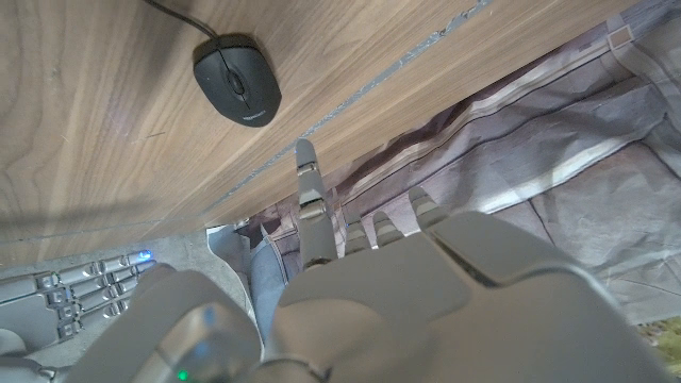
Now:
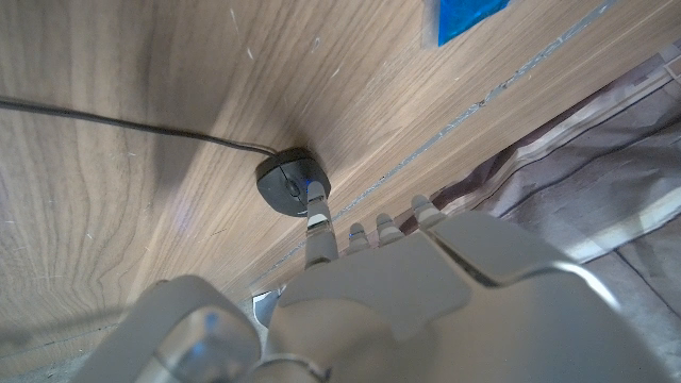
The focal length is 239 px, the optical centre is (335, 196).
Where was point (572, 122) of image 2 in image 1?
[523, 82]
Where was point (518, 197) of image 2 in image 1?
[465, 148]
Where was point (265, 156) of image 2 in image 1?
[203, 36]
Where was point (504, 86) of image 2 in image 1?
[466, 16]
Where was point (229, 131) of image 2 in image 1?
out of view
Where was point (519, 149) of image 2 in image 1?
[474, 103]
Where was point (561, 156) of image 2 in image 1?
[507, 114]
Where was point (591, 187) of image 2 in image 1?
[524, 144]
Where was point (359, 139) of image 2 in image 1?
[313, 44]
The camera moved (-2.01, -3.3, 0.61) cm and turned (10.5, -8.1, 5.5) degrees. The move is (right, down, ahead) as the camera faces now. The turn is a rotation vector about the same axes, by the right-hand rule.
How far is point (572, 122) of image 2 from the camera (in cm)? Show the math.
Same point in image 1: (523, 82)
Lens distortion: small, but non-square pixels can throw off triangulation
Depth ≈ 41.1 cm
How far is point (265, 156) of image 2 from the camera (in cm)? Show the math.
Same point in image 1: (203, 36)
Lens distortion: small, but non-square pixels can throw off triangulation
Depth ≈ 19.2 cm
